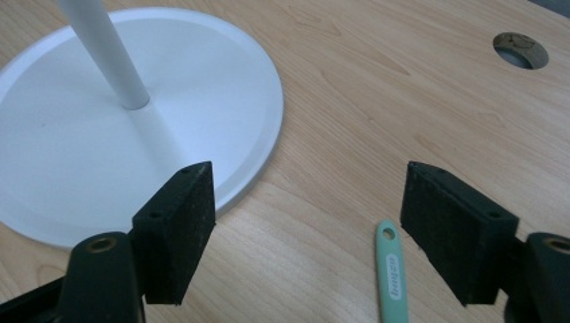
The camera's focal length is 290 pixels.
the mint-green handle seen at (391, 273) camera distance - 16.3 centimetres
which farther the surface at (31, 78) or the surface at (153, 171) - the surface at (31, 78)
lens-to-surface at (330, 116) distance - 22.2 centimetres
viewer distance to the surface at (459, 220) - 7.5 centimetres
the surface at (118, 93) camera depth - 19.0 centimetres
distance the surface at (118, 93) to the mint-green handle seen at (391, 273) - 20.1 centimetres
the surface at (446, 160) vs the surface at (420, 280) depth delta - 4.0 centimetres
